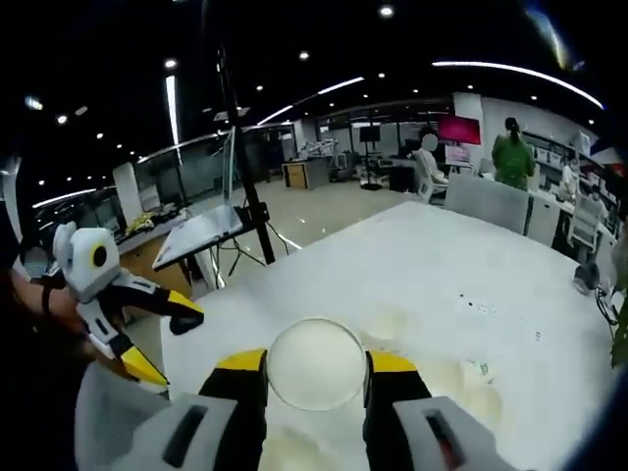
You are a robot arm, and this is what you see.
Any idea how far the table at (422, 265) is from the tripod stand at (258, 213)? Roughly is fine.
20 inches.
Work out how far the cup at (316, 378) is from the camera's viewpoint. Roughly is fine.
3 inches.
What's the camera's distance to pixel (226, 366)? Roughly is fine.
3 inches.
